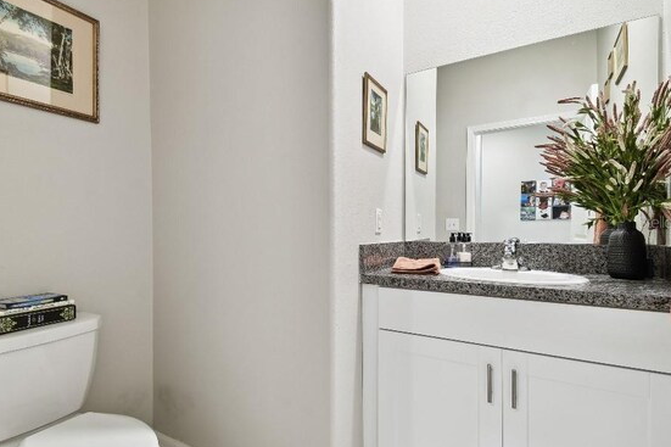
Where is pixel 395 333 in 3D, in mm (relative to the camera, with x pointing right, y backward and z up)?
(226, -1461, -419)

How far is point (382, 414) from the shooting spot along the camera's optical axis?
1.48 meters

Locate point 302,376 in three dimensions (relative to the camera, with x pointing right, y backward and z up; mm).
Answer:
(-127, -1441, -584)

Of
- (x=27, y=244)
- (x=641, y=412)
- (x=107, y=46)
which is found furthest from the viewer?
(x=107, y=46)

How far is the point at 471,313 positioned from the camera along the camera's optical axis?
1.31 meters

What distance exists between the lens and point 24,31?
1.38 meters

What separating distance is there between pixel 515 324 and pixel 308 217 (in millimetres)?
784

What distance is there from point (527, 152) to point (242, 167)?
49.9 inches

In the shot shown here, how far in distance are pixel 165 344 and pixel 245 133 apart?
1.11 metres

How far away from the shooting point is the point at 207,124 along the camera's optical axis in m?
1.67

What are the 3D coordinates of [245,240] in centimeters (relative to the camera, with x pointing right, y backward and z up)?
(-38, -157, -7)

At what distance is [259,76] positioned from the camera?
153 cm

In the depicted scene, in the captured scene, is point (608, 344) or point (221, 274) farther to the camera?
point (221, 274)

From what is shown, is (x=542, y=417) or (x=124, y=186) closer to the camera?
(x=542, y=417)

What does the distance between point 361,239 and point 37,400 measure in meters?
1.26

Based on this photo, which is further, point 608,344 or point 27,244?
point 27,244

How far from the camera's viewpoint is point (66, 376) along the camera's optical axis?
1304 mm

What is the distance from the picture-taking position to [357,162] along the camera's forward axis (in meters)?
1.50

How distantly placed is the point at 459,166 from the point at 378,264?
0.68 meters

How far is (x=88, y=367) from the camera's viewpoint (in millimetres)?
1375

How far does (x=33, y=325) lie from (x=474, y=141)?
1.96 m

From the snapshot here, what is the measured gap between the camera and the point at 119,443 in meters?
1.12

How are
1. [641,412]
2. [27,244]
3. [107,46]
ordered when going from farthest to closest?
[107,46] → [27,244] → [641,412]
